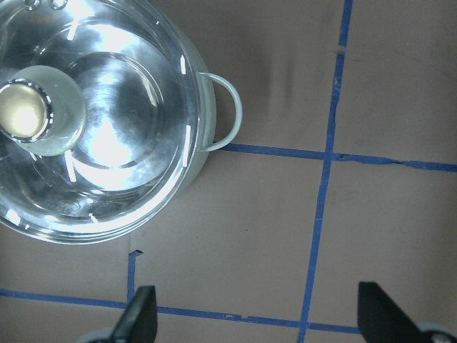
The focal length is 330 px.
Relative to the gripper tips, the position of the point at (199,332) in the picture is lower.
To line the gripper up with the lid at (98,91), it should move 0.162 m to the left and 0.124 m up.
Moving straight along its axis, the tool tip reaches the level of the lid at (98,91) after 0.232 m.
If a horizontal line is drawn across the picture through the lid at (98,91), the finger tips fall below it.
